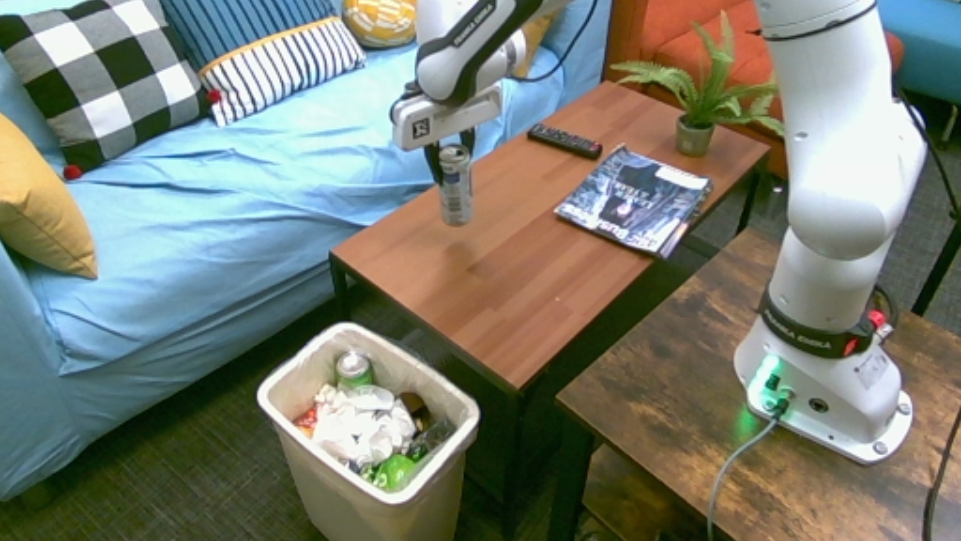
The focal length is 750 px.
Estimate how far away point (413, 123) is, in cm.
117.5
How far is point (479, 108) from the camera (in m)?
1.239
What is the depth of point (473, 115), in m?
1.240
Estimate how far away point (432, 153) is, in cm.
123.7
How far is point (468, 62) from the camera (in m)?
0.984
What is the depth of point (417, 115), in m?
1.172
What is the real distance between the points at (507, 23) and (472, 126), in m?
0.345
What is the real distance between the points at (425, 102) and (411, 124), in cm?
4.1
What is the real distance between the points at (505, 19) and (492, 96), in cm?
32.3
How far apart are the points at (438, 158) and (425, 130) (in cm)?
7.3
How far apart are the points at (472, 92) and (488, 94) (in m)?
0.223
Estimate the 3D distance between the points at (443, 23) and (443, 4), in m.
0.028
